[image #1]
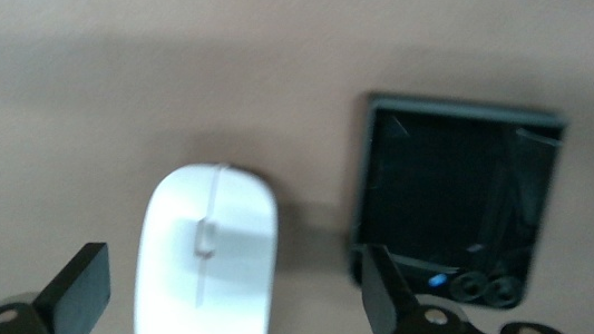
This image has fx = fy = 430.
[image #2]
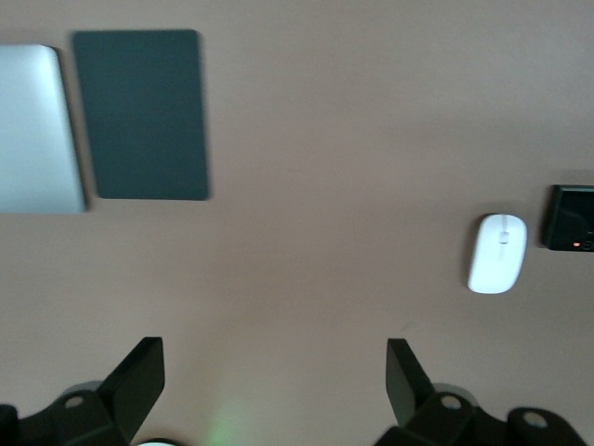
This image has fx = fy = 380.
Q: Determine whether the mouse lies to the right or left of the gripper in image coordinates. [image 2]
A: Right
